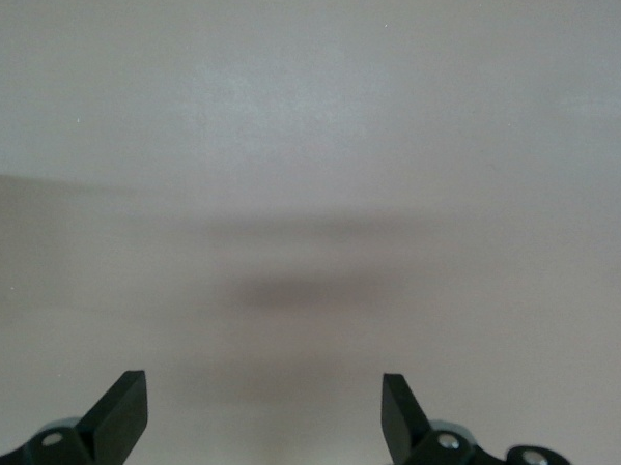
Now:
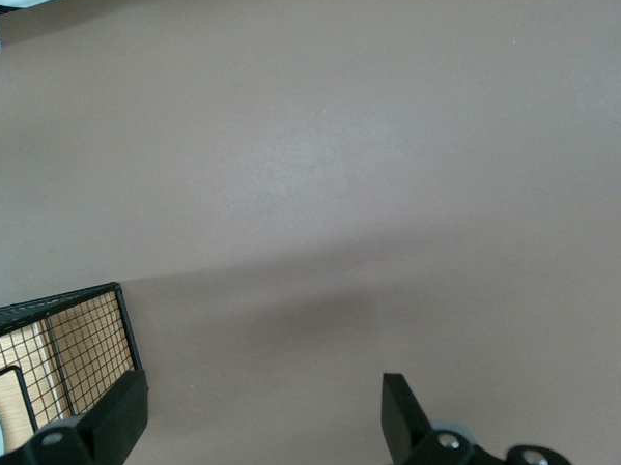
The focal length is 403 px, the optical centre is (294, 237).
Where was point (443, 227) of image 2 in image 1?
[279, 190]
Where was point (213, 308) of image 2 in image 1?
[43, 217]
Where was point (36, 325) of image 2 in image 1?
out of view
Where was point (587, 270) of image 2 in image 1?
[401, 260]
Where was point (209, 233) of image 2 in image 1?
[50, 142]
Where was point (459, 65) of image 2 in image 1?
[328, 34]
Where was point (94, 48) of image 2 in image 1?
out of view
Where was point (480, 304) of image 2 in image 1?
[299, 270]
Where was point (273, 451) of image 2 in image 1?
[82, 363]
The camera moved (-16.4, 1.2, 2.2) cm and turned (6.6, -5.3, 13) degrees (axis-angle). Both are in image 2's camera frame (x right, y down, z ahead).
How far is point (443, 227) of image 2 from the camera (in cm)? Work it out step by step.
Match in image 1: (279, 190)
Lens distortion: small
Corrected for the turn = (279, 190) rotated by (-6.6, 5.3, -13) degrees = (311, 237)
Disparity in x = 311 - 443 = -132 px
Pixels from centre = 311 - 294 = 17 px
Depth = (focal length * move right - pixels from centre * move ahead) / disparity = (403 * (-16.4) - 17 * 2.2) / (-132) = (-6609.2 - 37.4) / (-132) = -6646.6 / (-132) = 50.4 cm
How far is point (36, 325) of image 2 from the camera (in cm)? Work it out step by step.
Match in image 1: out of view, so can't triangulate
Depth ~ 36.9 cm
